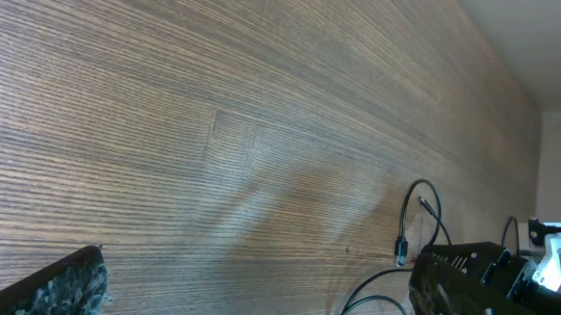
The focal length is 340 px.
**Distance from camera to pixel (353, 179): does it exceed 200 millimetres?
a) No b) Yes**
b) Yes

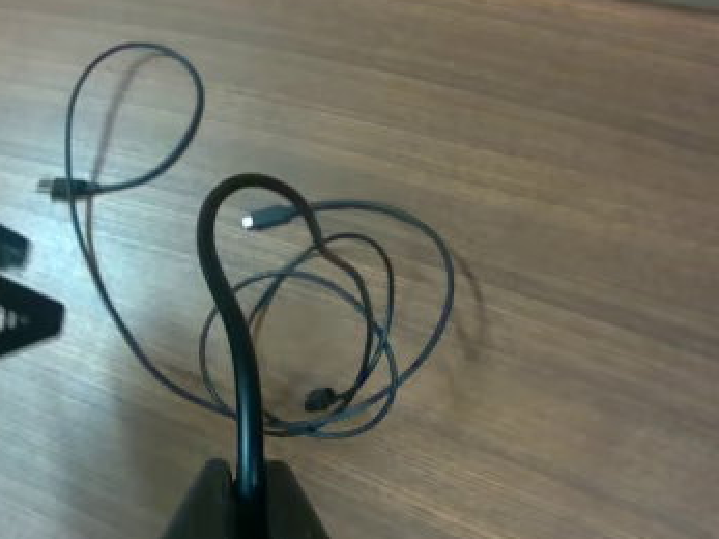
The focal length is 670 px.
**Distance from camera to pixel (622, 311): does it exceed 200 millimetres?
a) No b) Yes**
b) Yes

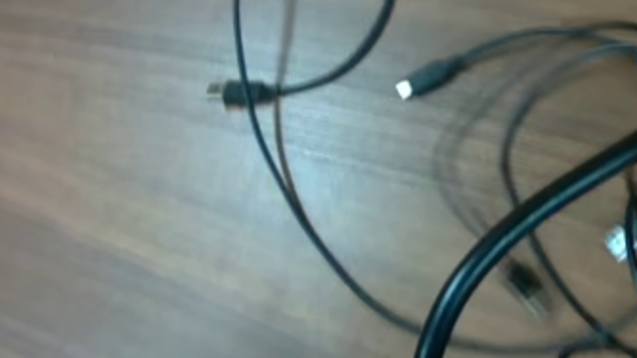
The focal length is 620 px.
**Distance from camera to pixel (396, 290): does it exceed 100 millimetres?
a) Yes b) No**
a) Yes

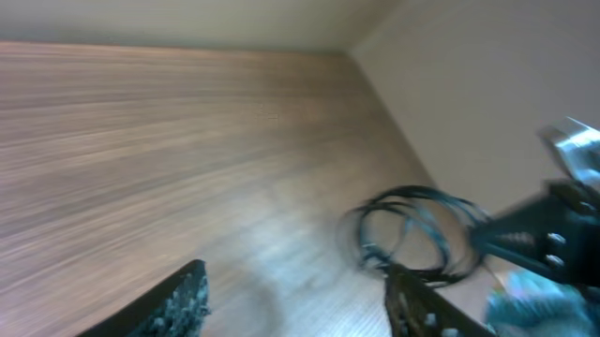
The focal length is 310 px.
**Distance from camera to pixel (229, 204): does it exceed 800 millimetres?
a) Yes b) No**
b) No

